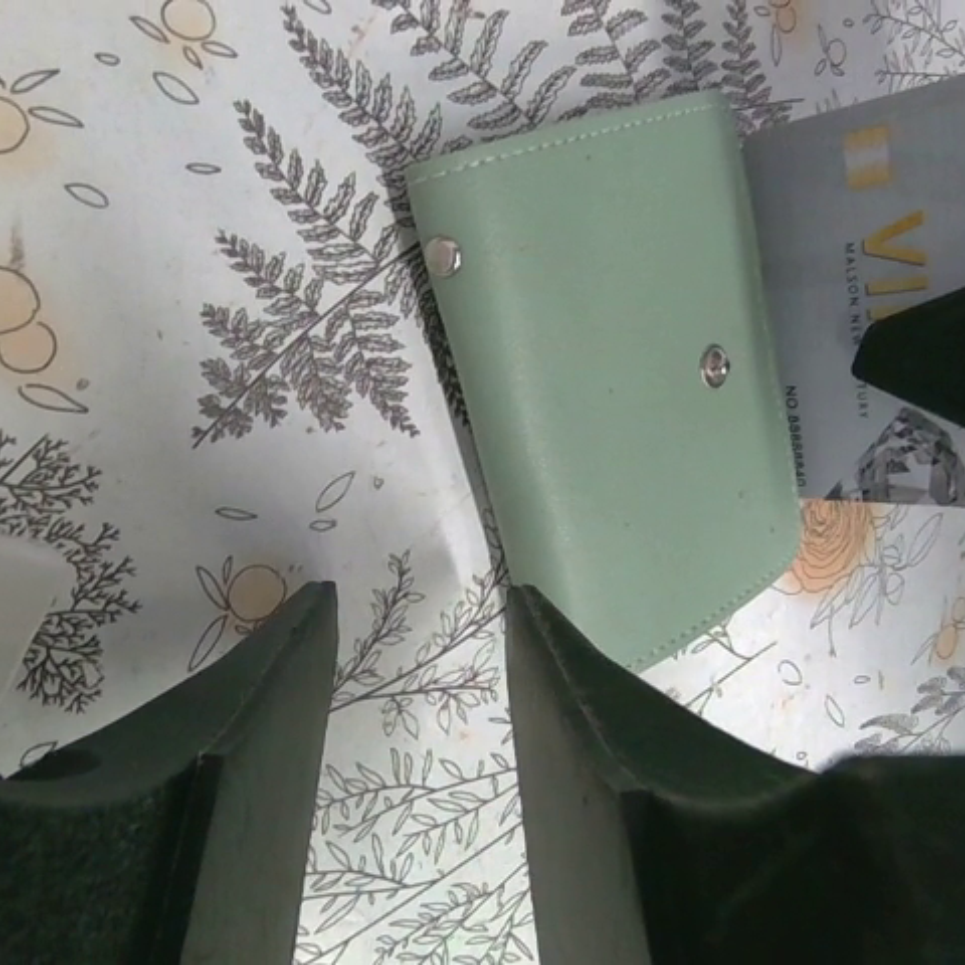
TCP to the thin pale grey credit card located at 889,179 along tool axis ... 0.077 m
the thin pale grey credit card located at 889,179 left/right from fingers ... 0.093 m right
